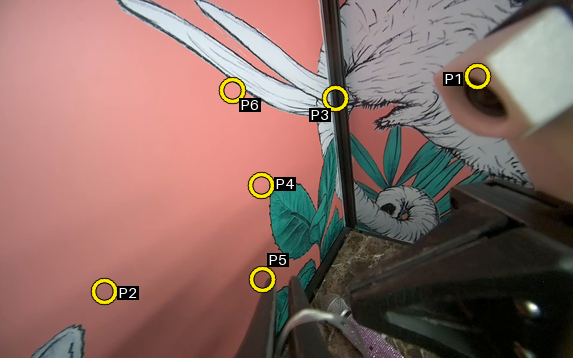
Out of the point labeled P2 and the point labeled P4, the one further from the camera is the point labeled P4.
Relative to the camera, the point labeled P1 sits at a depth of 6.5 cm.
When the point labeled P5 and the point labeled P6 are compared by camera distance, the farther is the point labeled P5.
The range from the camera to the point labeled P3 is 54.2 cm.
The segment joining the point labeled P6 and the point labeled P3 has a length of 32.3 cm.
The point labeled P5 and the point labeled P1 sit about 40.8 cm from each other.
